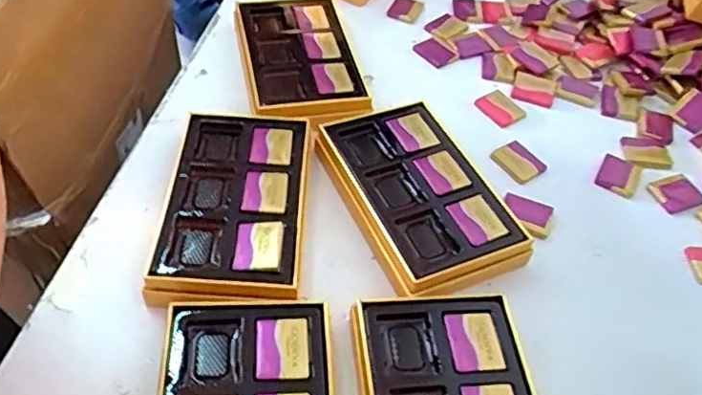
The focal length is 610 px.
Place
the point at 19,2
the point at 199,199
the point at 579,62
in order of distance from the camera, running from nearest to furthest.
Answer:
the point at 199,199, the point at 19,2, the point at 579,62

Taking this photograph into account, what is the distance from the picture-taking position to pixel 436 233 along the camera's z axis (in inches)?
17.89

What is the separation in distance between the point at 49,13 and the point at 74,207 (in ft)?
0.63

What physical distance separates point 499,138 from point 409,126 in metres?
0.10

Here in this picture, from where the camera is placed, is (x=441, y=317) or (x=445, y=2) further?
(x=445, y=2)

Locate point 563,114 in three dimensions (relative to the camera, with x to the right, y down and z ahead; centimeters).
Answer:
(20.6, -8.1, 59.7)

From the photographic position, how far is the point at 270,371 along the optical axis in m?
0.37

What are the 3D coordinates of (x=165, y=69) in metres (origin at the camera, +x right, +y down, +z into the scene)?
(-0.270, -0.186, 0.877)

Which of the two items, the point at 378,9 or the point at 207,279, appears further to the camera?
the point at 378,9

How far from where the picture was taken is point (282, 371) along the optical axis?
1.205ft

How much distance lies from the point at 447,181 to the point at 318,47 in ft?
0.65

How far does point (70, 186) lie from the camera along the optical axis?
0.62m

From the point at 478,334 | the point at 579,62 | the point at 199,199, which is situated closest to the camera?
the point at 478,334

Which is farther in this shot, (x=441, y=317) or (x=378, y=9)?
(x=378, y=9)

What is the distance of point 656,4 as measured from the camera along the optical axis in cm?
66.6

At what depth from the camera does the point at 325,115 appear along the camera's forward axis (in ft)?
1.71

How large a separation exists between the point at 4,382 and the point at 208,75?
324 millimetres

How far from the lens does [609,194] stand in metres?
0.53

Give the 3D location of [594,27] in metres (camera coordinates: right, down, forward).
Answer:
(0.268, -0.187, 0.677)

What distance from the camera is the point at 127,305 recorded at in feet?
1.38

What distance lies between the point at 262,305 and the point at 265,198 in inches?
3.47

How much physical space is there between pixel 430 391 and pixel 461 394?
1.9 centimetres

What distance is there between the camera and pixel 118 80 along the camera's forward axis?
0.72 m
